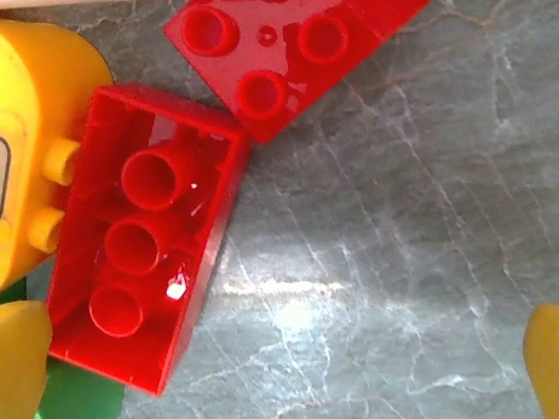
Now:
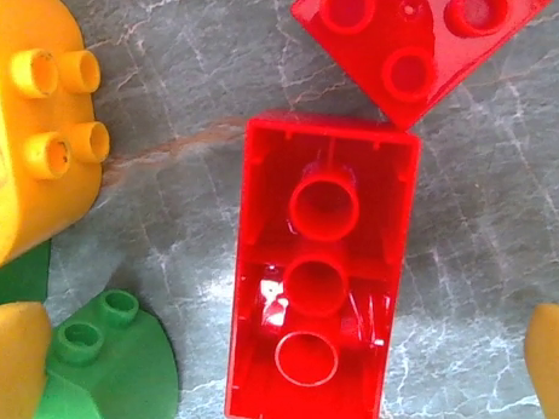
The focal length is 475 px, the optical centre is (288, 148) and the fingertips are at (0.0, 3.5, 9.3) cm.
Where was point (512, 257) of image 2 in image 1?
[414, 247]
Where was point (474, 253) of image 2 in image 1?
[380, 246]
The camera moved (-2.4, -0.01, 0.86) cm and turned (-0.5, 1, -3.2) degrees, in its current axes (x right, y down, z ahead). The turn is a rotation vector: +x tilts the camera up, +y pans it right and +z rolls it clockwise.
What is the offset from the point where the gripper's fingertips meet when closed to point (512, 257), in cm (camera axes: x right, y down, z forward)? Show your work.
Same point in image 1: (414, 247)
Lens distortion: small
Without the rotation = (414, 247) rotated by (0.5, -1, 3.2) degrees = (399, 249)
Disparity in x = 399 − 512 = -113 px
Pixels from centre = 399 − 288 = 111 px
Depth = (focal length × move right − pixels from centre × move ahead) ÷ disparity = (475 × (-2.4) − 111 × 0.86) ÷ (-113) = (-1140 − 95.46) ÷ (-113) = -1235.46 ÷ (-113) = 10.9 cm
Right of the camera = (x − centre x) × depth ÷ focal length = (512 − 288) × 10.9 ÷ 475 = 5.1 cm
Down from the camera = (y − centre y) × depth ÷ focal length = (257 − 148) × 10.9 ÷ 475 = 2.5 cm
Offset = (right, down, depth) − fingertips = (5.1, 2.5, 10.9) − (0.0, 3.5, 9.3) = (5.1, -1.0, 1.6) cm
Between the fingers? no
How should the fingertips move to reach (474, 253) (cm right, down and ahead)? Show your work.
Same point in image 1: (380, 246)
Lens distortion: small
Without the rotation = (380, 246) rotated by (0.5, -1, 3.2) degrees = (366, 246)
Disparity in x = 366 − 474 = -108 px
Pixels from centre = 366 − 288 = 78 px
Depth = (focal length × move right − pixels from centre × move ahead) ÷ disparity = (475 × (-2.4) − 78 × 0.86) ÷ (-108) = (-1140 − 67.08) ÷ (-108) = -1207.08 ÷ (-108) = 11.2 cm
Right of the camera = (x − centre x) × depth ÷ focal length = (474 − 288) × 11.2 ÷ 475 = 4.4 cm
Down from the camera = (y − centre y) × depth ÷ focal length = (253 − 148) × 11.2 ÷ 475 = 2.5 cm
Offset = (right, down, depth) − fingertips = (4.4, 2.5, 11.2) − (0.0, 3.5, 9.3) = (4.4, -1.0, 1.9) cm
Between the fingers? no
